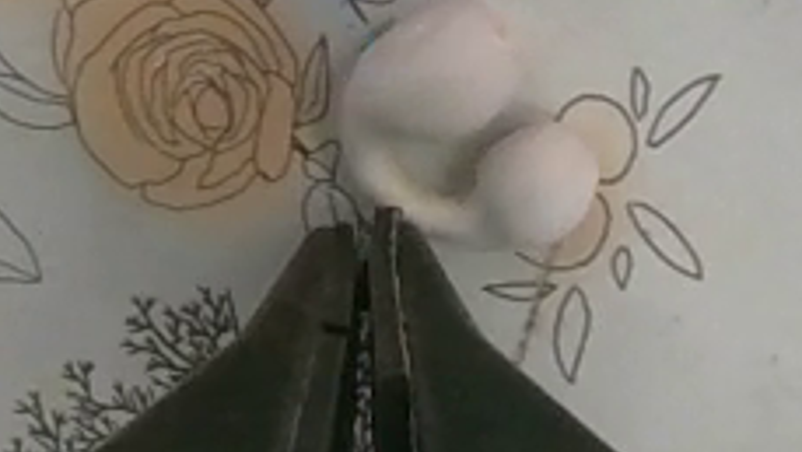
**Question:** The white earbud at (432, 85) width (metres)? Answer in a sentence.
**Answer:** The physical width of the white earbud at (432, 85) comes out to 0.019 m.

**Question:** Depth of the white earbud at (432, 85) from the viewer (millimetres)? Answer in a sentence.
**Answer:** From the viewpoint of this photo, the white earbud at (432, 85) is 146 mm away.

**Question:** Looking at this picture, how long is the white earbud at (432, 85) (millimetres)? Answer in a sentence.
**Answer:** From one end to the other, the white earbud at (432, 85) is roughly 28 mm.

